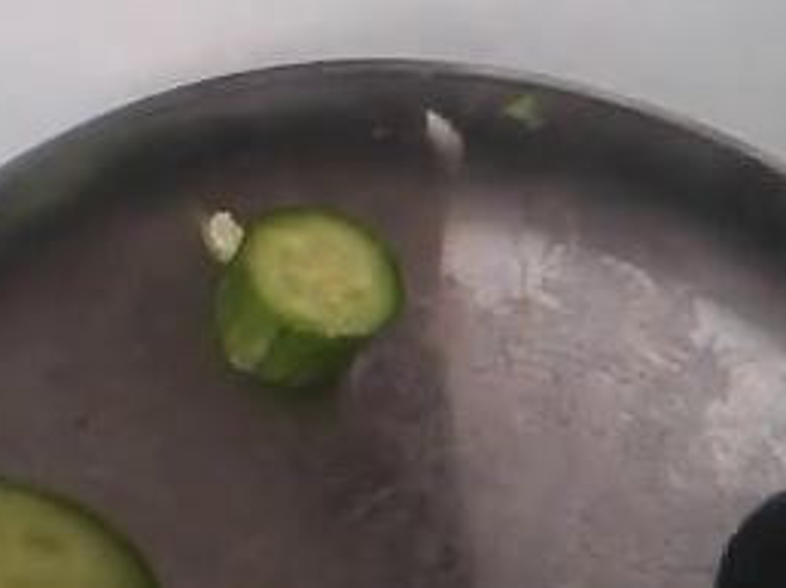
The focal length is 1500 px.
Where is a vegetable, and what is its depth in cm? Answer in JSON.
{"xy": [309, 290], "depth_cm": 25.5}
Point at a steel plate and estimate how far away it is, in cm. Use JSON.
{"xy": [653, 330], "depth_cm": 28.2}
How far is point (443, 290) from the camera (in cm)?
27.6
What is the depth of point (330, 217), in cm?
26.4
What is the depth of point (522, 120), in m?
0.290
